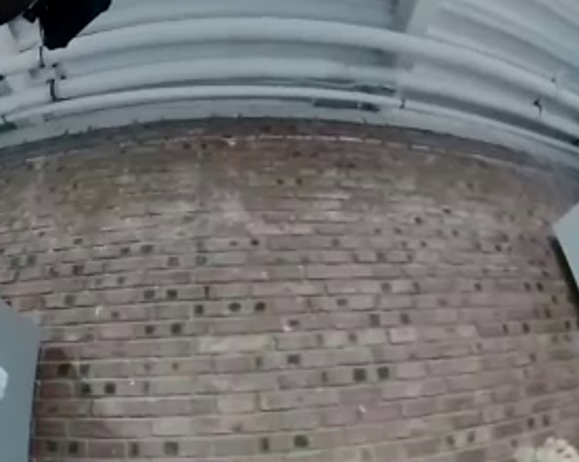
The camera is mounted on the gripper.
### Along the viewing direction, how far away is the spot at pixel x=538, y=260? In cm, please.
129.5 centimeters

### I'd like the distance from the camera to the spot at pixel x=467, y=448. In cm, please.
75.9 centimeters

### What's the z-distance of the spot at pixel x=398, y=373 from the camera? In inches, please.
34.9 inches

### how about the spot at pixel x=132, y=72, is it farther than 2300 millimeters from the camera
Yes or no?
no

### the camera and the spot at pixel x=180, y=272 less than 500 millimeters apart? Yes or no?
no

